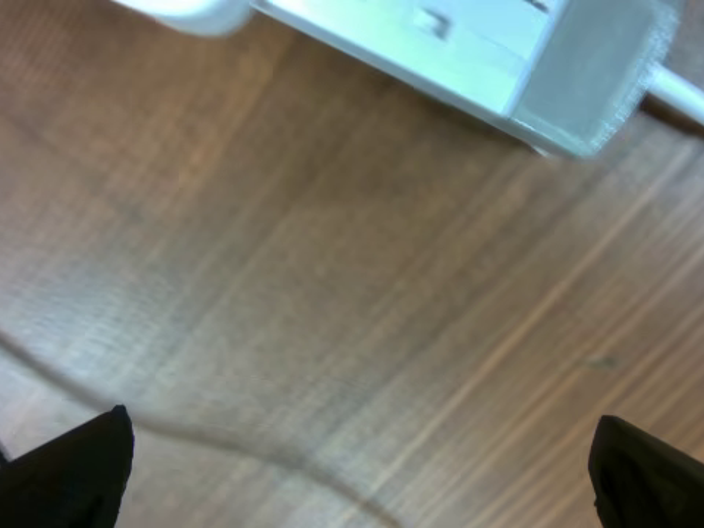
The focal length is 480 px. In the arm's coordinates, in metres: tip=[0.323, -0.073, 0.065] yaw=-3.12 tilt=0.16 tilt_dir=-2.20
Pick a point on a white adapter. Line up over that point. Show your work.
White adapter: at (544, 65)
Spot straight below the gripper: (342, 295)
Offset right in the image ≈ 0.052 m
Offset up in the image ≈ 0.074 m
Image right, in the arm's axes = (cos(yaw), sin(yaw)) = (cos(-3.12), sin(-3.12)) = (-1.000, -0.022)
Image up, in the arm's axes = (-sin(yaw), cos(yaw)) = (0.022, -1.000)
Move = offset right × image right + offset up × image up = 0.052 × (-1.000, -0.022) + 0.074 × (0.022, -1.000) = (-0.050, -0.075) m
Goal = tip + move = (0.323, -0.073) + (-0.050, -0.075) = (0.273, -0.148) m
Distance to move = √((-0.050)² + (-0.075)²) = 0.090 m
Already lined up (within 0.02 m)? 0.090 ≥ 0.02, so no
